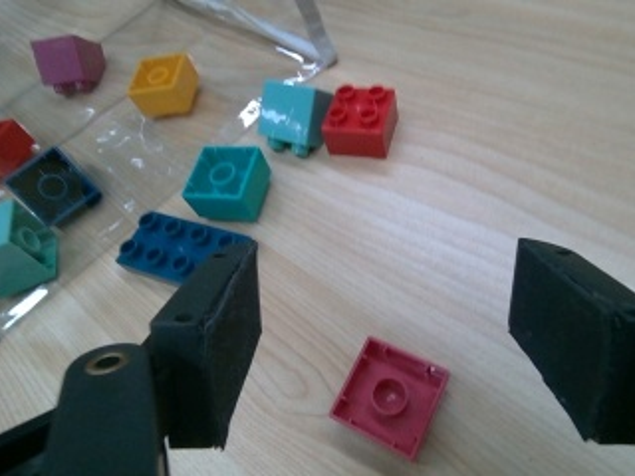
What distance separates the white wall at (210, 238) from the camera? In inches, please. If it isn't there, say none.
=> none
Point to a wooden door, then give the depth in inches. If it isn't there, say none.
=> none
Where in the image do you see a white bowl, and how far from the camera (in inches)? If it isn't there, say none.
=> none
